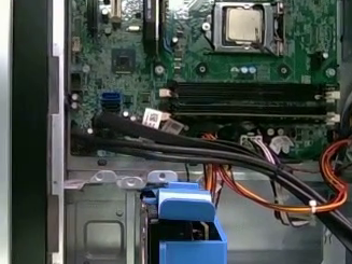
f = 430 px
Operator: Could you estimate how far the spot at (248, 162) is from the camera?
Robot: 327 millimeters
Operator: Could you estimate how far the spot at (185, 41) is from the camera?
Robot: 395 millimeters
Operator: Could you estimate how far the spot at (249, 207) is from the camera?
Robot: 404 millimeters
Operator: Could you estimate how far the spot at (99, 74) is from the camera?
Robot: 385 millimeters
Operator: Could you estimate how far the spot at (277, 70) is from the camera?
Robot: 400 millimeters
